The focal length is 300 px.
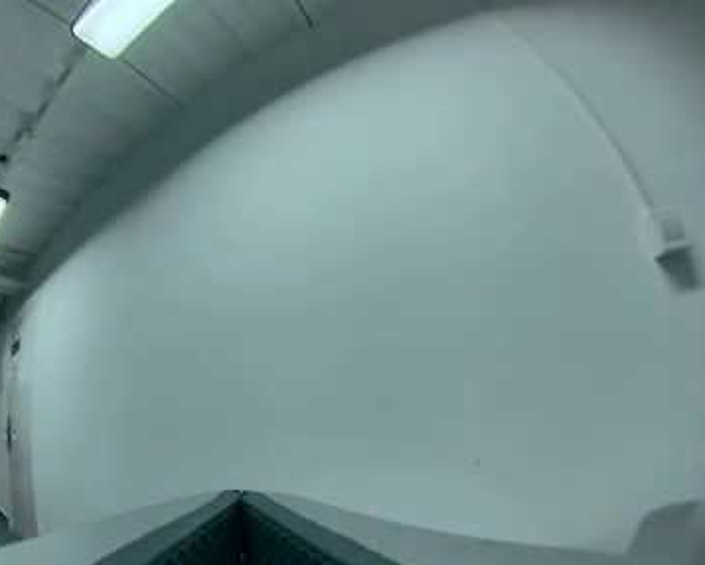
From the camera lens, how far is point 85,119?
111.2 cm

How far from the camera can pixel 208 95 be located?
1295 mm

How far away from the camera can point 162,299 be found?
0.97 m

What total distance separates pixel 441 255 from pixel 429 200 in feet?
0.49

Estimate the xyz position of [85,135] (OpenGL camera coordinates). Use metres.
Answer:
(-1.356, 0.926, -1.185)

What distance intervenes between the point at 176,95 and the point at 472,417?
5.836 feet

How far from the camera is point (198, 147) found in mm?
1181

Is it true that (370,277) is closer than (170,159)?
Yes

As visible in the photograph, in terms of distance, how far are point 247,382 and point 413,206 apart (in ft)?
2.07

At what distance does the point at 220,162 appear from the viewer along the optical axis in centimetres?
108.6

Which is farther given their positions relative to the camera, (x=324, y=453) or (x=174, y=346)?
(x=174, y=346)

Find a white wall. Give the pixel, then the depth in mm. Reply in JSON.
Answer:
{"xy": [443, 297], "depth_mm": 694}

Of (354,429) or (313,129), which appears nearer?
(354,429)

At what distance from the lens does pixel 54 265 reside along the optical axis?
151.2 centimetres

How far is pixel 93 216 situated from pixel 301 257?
1.59 meters

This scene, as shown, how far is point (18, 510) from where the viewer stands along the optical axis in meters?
0.96

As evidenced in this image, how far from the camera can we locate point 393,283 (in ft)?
2.41

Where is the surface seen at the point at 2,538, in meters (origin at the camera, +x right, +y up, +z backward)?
(-3.064, -2.340, -0.802)
